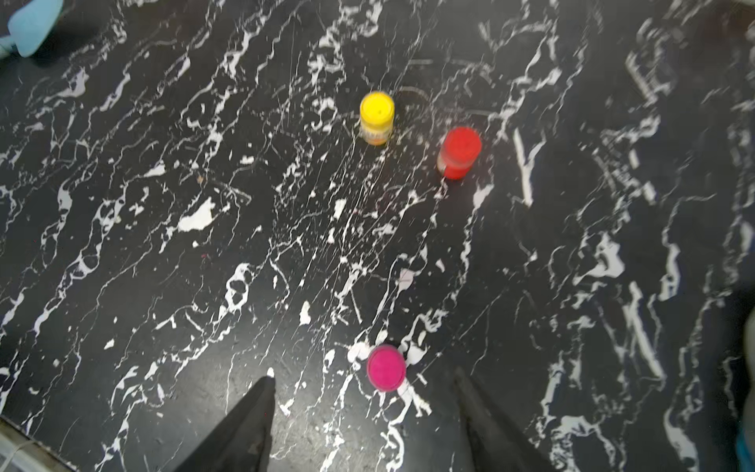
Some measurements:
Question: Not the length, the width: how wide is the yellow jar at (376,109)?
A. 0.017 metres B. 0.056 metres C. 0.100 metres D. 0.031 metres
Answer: D

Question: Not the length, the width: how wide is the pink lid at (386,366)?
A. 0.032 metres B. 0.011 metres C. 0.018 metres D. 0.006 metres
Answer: A

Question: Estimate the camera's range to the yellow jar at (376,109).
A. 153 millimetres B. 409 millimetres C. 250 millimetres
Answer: C

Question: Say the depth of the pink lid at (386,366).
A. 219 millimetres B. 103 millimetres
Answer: A

